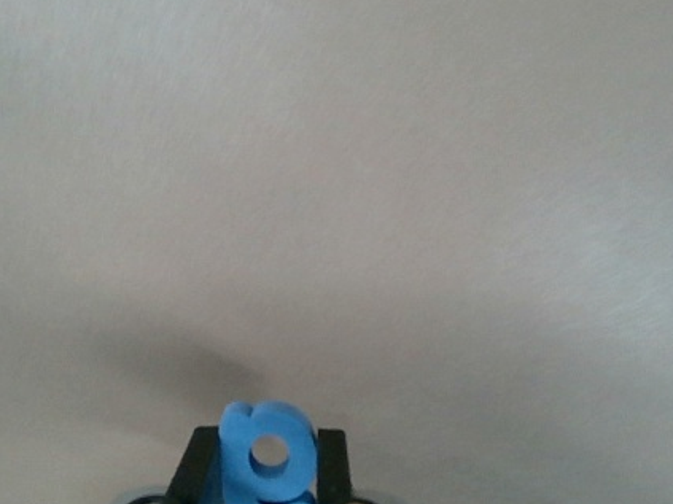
<question>Which of the spot at pixel (371, 353) and the small blue letter near (269, 492) is at the front, depth-wise?</question>
<answer>The small blue letter near (269, 492)</answer>
<question>the depth at the spot at pixel (527, 288), in m?</question>
<answer>0.190 m</answer>
<question>Report the depth value at the spot at pixel (536, 368). (in m)</question>
<answer>0.194 m</answer>
<question>Could you tell me how far apart the spot at pixel (565, 182) and the small blue letter near (269, 492) really are, in m?</question>
<answer>0.122 m</answer>
<question>The spot at pixel (166, 199) closer than 0.4 m to the lens? True or false?</question>
<answer>True</answer>
